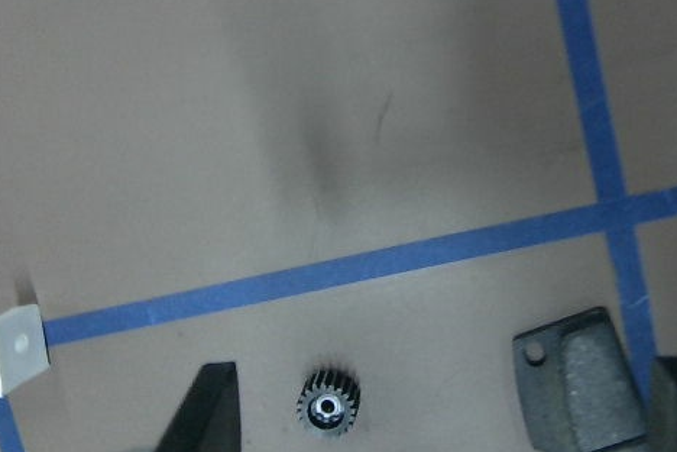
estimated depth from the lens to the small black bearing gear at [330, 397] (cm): 24.0
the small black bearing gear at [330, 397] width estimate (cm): 2.1
